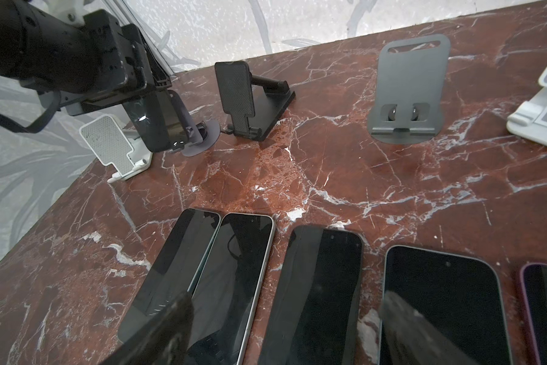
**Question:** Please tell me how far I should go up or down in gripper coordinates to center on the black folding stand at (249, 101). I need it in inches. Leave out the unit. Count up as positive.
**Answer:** 2.2

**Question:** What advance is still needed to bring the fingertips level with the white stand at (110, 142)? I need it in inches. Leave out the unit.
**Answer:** 11.5

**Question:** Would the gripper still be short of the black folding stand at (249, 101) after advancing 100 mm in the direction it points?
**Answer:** yes

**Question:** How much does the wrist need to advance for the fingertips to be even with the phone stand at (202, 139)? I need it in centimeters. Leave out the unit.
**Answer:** 30.9

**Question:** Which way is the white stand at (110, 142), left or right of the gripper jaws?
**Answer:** left

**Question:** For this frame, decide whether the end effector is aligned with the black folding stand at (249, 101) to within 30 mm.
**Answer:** no

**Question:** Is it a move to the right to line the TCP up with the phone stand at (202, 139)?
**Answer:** no

